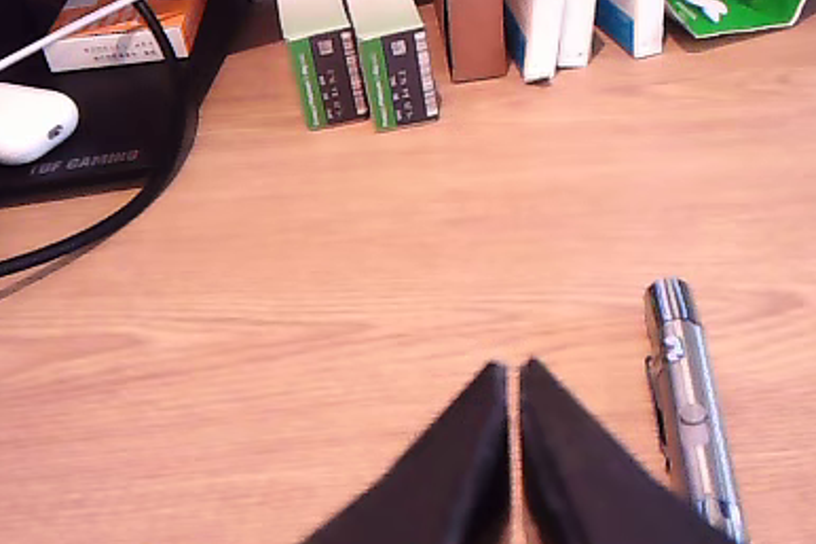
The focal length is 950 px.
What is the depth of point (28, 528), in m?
0.286
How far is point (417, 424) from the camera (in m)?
0.304
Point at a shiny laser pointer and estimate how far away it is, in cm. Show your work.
Position in the image: (692, 403)
Edges: (658, 422), (720, 408)
Apparent span = √((720 − 658)² + (422 − 408)²) = 64 px
True span ≈ 1.9 cm
Depth = focal length × true span / apparent span = 950 × 1.9 / 64 = 28.2 cm
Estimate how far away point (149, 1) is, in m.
0.532
